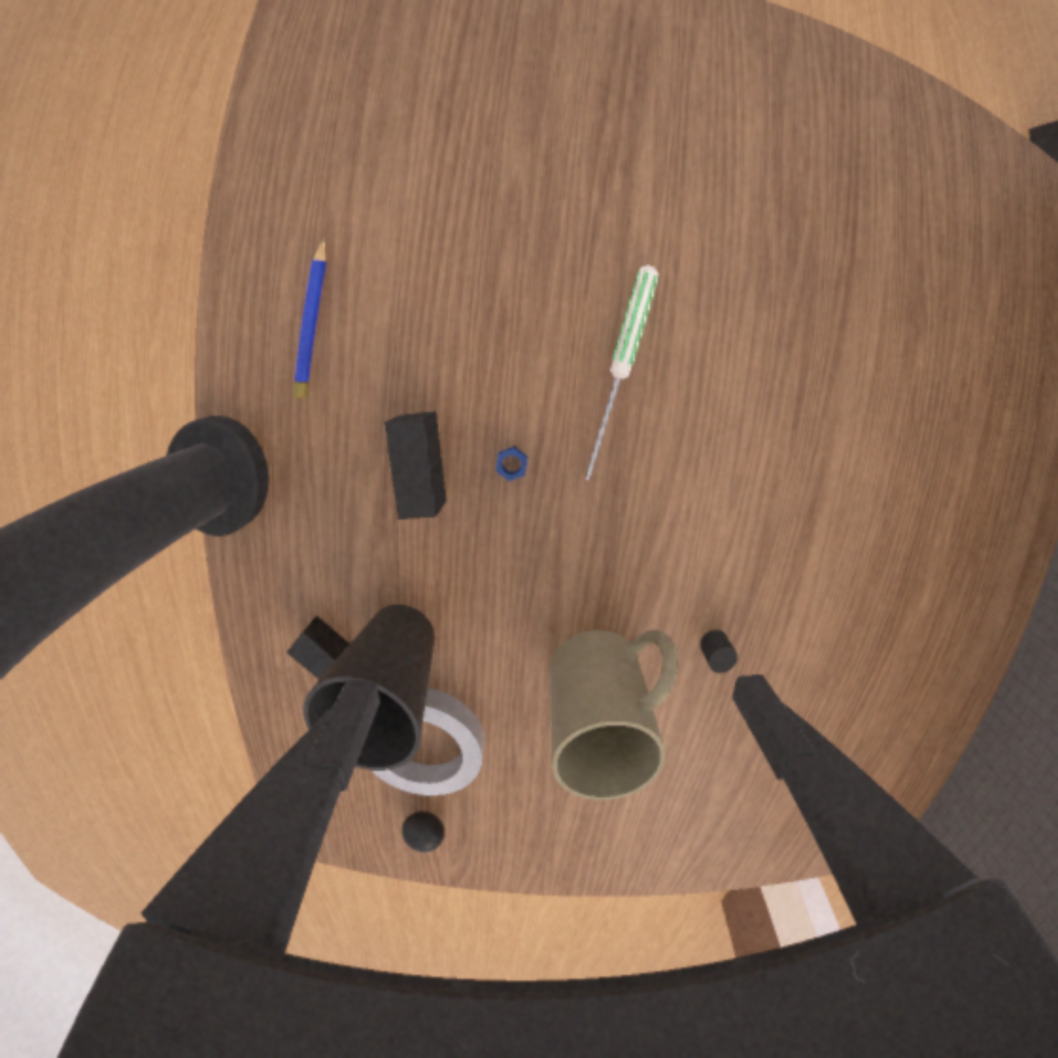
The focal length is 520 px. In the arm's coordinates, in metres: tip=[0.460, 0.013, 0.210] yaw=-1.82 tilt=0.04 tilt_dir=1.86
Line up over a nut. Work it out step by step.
Nut: at (509, 473)
Where the gripper would land: (547, 485)
Gap right in the image ≈ -0.025 m
Gap up in the image ≈ 0.010 m
Image right, in the arm's axes = (cos(yaw), sin(yaw)) = (cos(-1.82), sin(-1.82)) = (-0.247, -0.969)
Image up, in the arm's axes = (-sin(yaw), cos(yaw)) = (0.969, -0.247)
Move = gap right × image right + gap up × image up = -0.025 × (-0.247, -0.969) + 0.010 × (0.969, -0.247) = (0.016, 0.022) m
New position = tip + move = (0.460, 0.013) + (0.016, 0.022) = (0.476, 0.035) m
Length of the move = √(0.016² + 0.022²) = 0.027 m
Lined up already (within 0.02 m)? 0.027 ≥ 0.02, so no
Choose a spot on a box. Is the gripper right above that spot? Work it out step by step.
Box: at (416, 465)
Where the gripper would land: (547, 485)
Gap right in the image ≈ -0.079 m
Gap up in the image ≈ 0.022 m
Image right, in the arm's axes = (cos(yaw), sin(yaw)) = (cos(-1.82), sin(-1.82)) = (-0.247, -0.969)
Image up, in the arm's axes = (-sin(yaw), cos(yaw)) = (0.969, -0.247)
Move = gap right × image right + gap up × image up = -0.079 × (-0.247, -0.969) + 0.022 × (0.969, -0.247) = (0.041, 0.071) m
New position = tip + move = (0.460, 0.013) + (0.041, 0.071) = (0.501, 0.084) m
Length of the move = √(0.041² + 0.071²) = 0.082 m
Lined up (within 0.02 m)? 0.082 ≥ 0.02, so no
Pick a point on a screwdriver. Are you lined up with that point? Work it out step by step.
Screwdriver: at (628, 342)
Where the gripper would land: (547, 485)
Gap right in the image ≈ 0.049 m
Gap up in the image ≈ 0.095 m
Image right, in the arm's axes = (cos(yaw), sin(yaw)) = (cos(-1.82), sin(-1.82)) = (-0.247, -0.969)
Image up, in the arm's axes = (-sin(yaw), cos(yaw)) = (0.969, -0.247)
Move = gap right × image right + gap up × image up = 0.049 × (-0.247, -0.969) + 0.095 × (0.969, -0.247) = (0.080, -0.071) m
New position = tip + move = (0.460, 0.013) + (0.080, -0.071) = (0.540, -0.058) m
Length of the move = √(0.080² + (-0.071)²) = 0.107 m
Lined up (within 0.02 m)? 0.107 ≥ 0.02, so no
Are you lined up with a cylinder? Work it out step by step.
Cylinder: at (718, 650)
Where the gripper would land: (547, 485)
Gap right in the image ≈ 0.127 m
Gap up in the image ≈ -0.115 m
Image right, in the arm's axes = (cos(yaw), sin(yaw)) = (cos(-1.82), sin(-1.82)) = (-0.247, -0.969)
Image up, in the arm's axes = (-sin(yaw), cos(yaw)) = (0.969, -0.247)
Move = gap right × image right + gap up × image up = 0.127 × (-0.247, -0.969) + (-0.115) × (0.969, -0.247) = (-0.143, -0.095) m
New position = tip + move = (0.460, 0.013) + (-0.143, -0.095) = (0.317, -0.082) m
Length of the move = √((-0.143)² + (-0.095)²) = 0.172 m
Lined up (within 0.02 m)? 0.172 ≥ 0.02, so no
